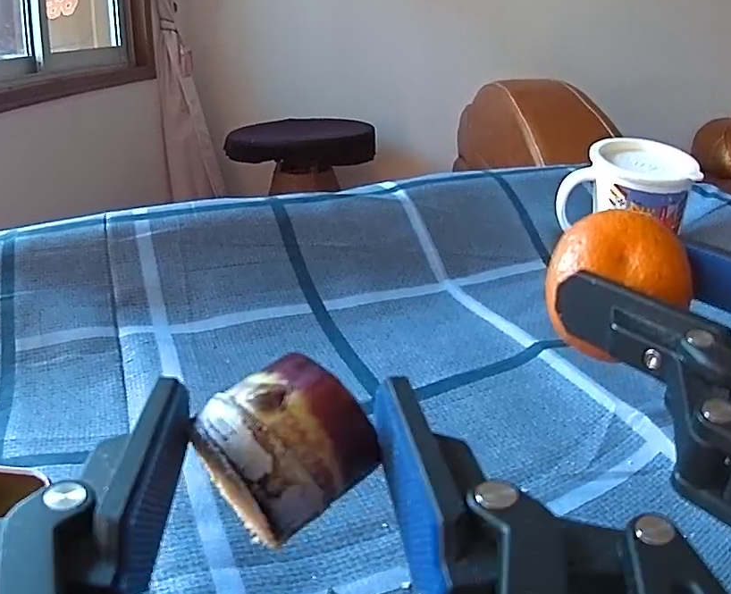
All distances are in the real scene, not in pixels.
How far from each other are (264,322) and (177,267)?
75mm

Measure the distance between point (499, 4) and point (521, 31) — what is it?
0.156 m

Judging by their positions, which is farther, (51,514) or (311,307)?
(311,307)

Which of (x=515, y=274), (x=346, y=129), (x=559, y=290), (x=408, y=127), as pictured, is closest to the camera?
(x=559, y=290)

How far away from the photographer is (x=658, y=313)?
0.121 metres

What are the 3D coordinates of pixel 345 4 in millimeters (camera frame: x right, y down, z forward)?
(-55, -1302, 2206)

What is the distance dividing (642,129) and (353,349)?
8.352 feet

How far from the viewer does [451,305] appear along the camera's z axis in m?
0.387

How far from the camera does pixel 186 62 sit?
2127 millimetres

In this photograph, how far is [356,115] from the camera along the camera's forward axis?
2.425 metres

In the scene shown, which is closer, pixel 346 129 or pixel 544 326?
pixel 544 326

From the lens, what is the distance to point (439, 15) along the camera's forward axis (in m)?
2.193

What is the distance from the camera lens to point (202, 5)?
2230 millimetres

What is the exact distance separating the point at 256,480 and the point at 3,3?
1.868 meters

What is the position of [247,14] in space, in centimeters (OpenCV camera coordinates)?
(-51.2, -130.4, 224.6)

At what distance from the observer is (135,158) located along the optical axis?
2.020 meters

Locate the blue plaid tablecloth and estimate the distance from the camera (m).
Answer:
[82, 320], 0.317 m

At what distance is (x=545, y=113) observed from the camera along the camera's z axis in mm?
1329
